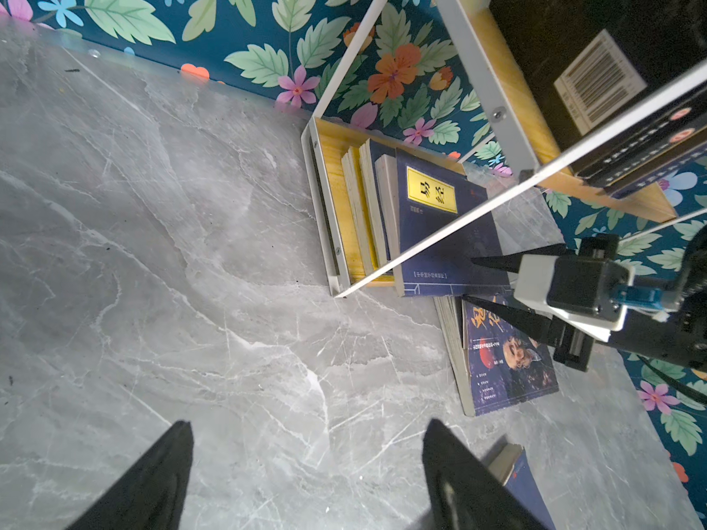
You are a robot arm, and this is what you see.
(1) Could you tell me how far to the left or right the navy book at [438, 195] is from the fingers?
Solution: Roughly 13.9 centimetres to the right.
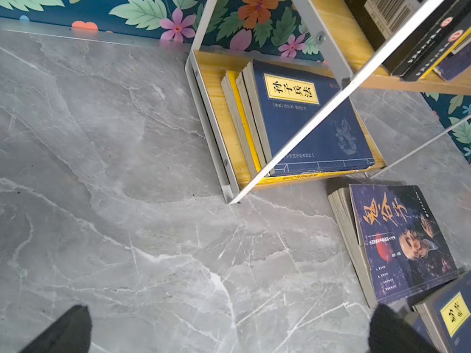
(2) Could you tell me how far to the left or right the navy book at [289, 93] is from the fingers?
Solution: Roughly 7.6 centimetres to the right.
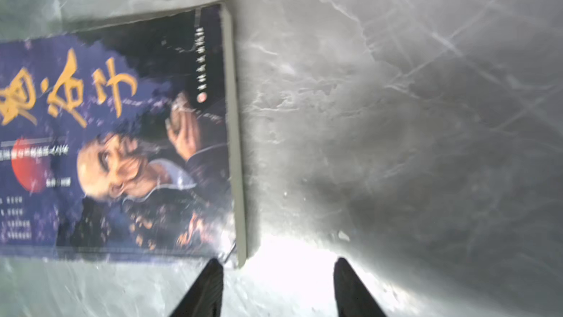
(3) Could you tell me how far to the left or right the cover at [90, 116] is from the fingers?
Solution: Roughly 12.4 centimetres to the left.
